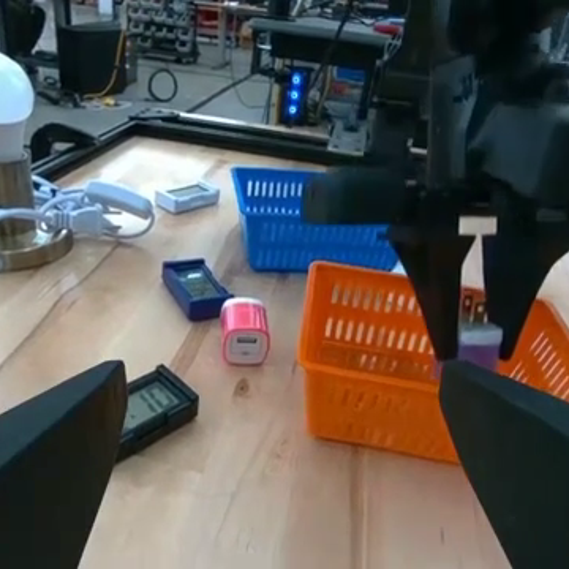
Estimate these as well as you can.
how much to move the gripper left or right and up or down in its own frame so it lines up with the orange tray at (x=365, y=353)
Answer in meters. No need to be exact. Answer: 0.07m right, 0.10m down.
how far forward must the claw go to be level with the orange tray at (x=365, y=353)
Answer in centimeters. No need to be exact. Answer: 20cm.
